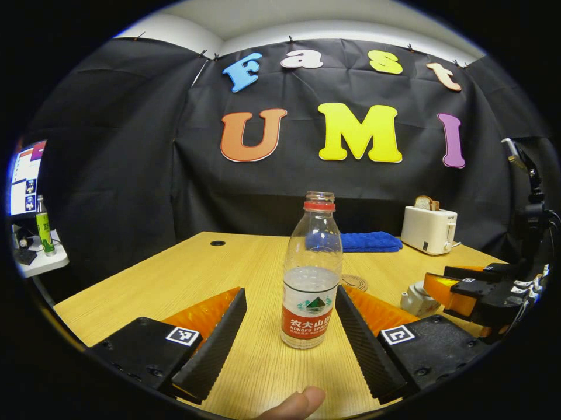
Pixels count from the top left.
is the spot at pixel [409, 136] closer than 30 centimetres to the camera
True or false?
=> False
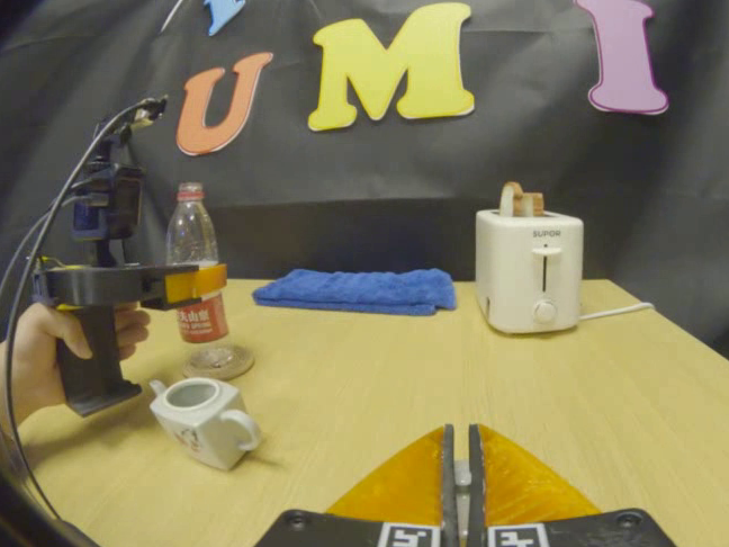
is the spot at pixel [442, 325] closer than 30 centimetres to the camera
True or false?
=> False
